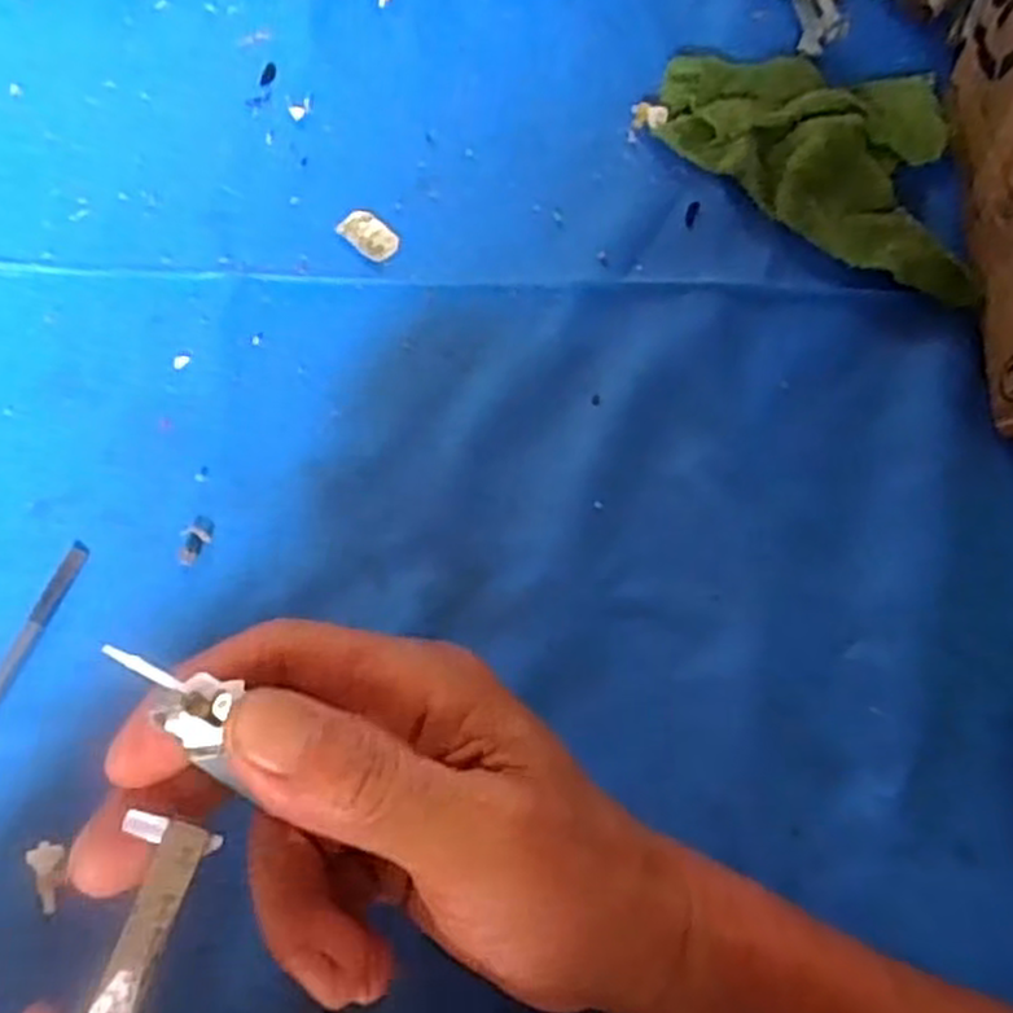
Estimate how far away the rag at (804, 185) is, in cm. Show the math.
Opposite edges: (655, 134), (957, 256)
Physical size ≈ 14.2 cm
Apparent size = √((957 − 655)² + (256 − 134)²) = 326 px
Focal length ≈ 940 px
Distance from the camera = focal length × physical size / apparent size = 940 × 14.2 / 326 = 40.9 cm
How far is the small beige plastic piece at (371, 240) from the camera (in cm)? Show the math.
Opposite edges: (347, 215), (393, 257)
Physical size ≈ 2.5 cm
Apparent size = √((393 − 347)² + (257 − 215)²) = 62 px
Distance from the camera = focal length × physical size / apparent size = 940 × 2.5 / 62 = 37.9 cm
